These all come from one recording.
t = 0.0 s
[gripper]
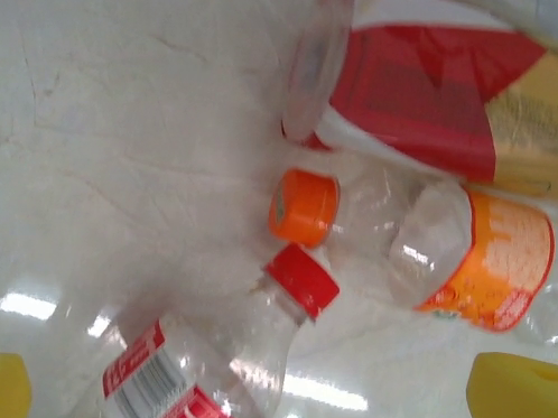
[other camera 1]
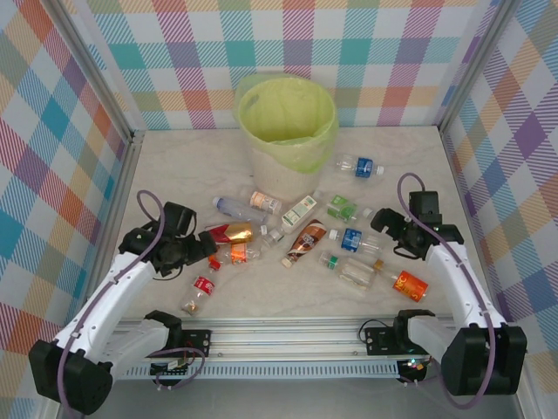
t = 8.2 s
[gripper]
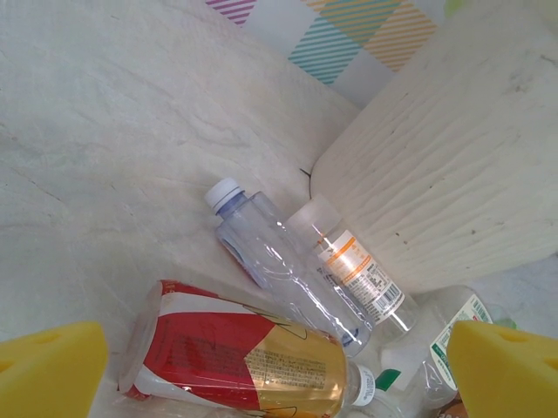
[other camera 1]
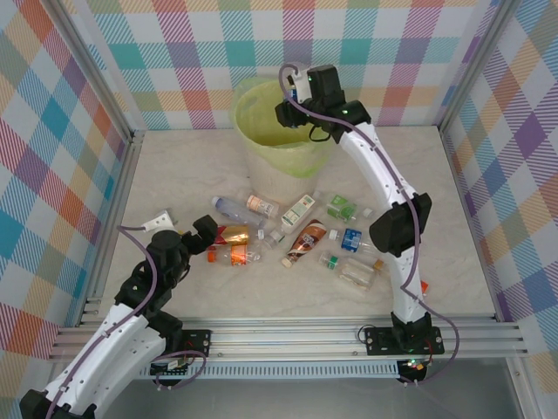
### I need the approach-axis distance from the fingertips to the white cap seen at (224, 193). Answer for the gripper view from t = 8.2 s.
The forward offset of the white cap seen at (224, 193) from the gripper's fingertips along the approach axis is 198 millimetres.

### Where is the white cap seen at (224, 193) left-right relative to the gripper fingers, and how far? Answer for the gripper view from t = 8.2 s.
The TCP must translate sideways to align with the white cap seen at (224, 193), by 42 millimetres to the left.

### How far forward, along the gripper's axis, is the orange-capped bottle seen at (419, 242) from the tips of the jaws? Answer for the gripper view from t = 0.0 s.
Measured along the approach axis, the fingertips are short of the orange-capped bottle seen at (419, 242) by 86 millimetres.

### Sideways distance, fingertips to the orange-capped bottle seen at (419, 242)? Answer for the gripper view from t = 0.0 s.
The horizontal offset in the image from the tool tip to the orange-capped bottle seen at (419, 242) is 70 millimetres to the right.

